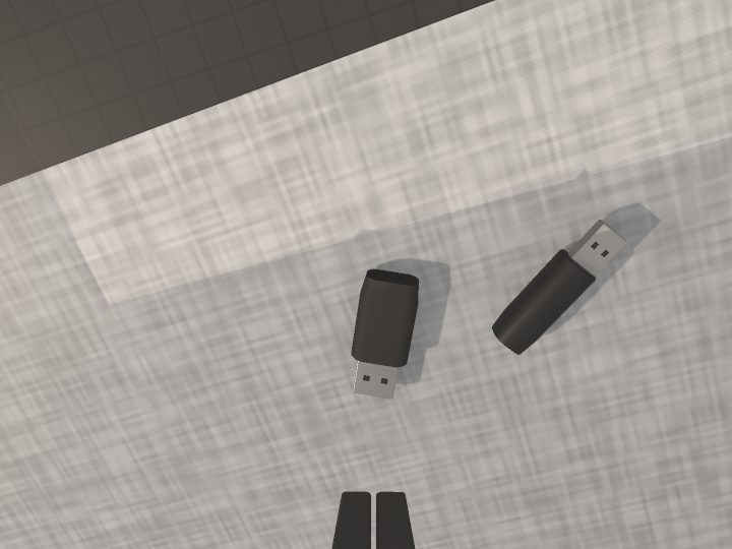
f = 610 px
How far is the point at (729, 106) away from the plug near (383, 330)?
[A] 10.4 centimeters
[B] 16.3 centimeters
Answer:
A
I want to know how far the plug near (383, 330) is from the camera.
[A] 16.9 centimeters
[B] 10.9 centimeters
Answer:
A
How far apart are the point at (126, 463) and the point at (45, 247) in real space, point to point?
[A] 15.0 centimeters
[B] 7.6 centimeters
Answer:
B
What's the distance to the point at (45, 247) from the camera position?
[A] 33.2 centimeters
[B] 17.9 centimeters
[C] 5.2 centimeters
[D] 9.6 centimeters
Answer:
B
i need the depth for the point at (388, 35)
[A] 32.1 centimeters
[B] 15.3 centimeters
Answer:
B
